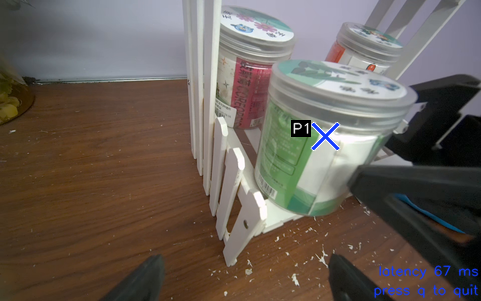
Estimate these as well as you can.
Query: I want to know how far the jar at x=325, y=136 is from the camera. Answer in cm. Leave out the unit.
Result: 8.8
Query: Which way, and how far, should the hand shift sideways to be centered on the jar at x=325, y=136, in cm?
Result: 4.4 right
